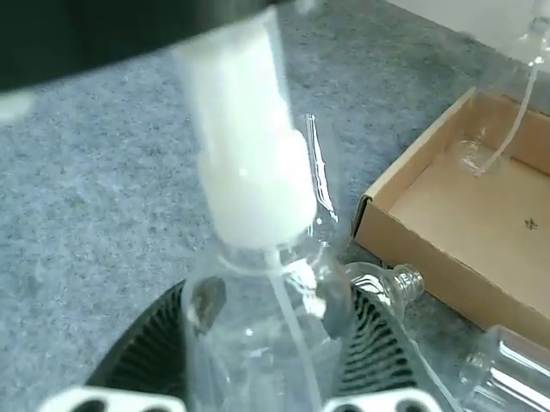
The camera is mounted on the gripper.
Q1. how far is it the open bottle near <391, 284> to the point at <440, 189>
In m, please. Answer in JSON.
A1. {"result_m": 0.109}

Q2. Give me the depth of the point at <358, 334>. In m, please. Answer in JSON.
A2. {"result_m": 0.099}

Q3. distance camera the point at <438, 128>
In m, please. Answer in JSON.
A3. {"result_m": 0.256}

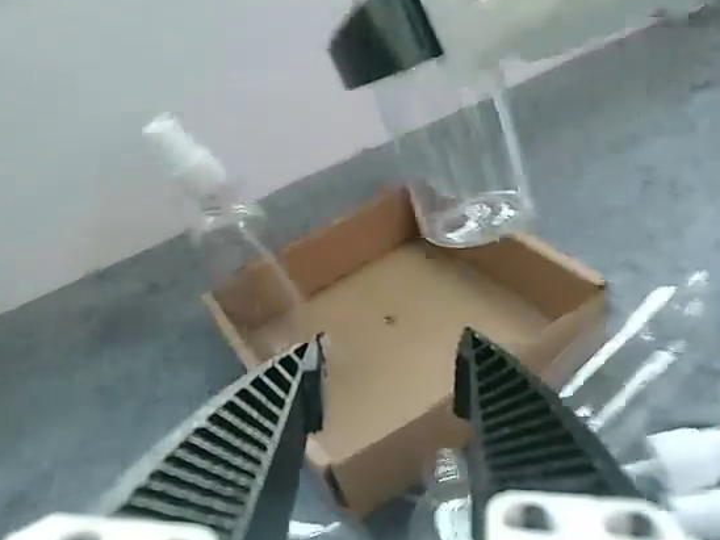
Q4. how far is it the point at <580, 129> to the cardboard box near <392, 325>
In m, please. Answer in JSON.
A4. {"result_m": 0.242}

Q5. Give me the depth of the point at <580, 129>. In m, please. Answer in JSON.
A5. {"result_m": 0.465}

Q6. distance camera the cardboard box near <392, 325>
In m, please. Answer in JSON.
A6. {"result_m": 0.342}

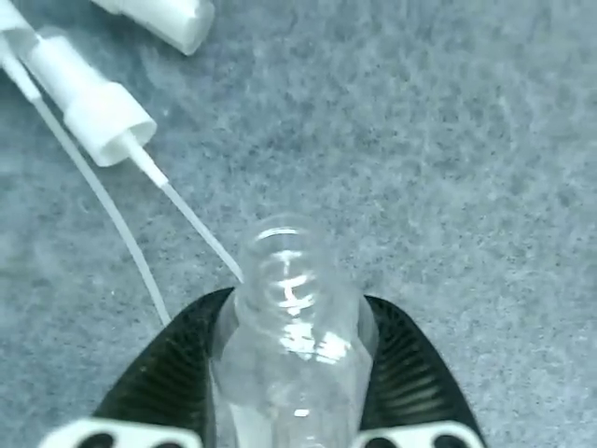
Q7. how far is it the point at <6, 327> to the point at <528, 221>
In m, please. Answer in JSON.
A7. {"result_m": 0.211}

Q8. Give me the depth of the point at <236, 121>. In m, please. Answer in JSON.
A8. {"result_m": 0.150}

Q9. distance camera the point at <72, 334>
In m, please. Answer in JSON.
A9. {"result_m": 0.168}

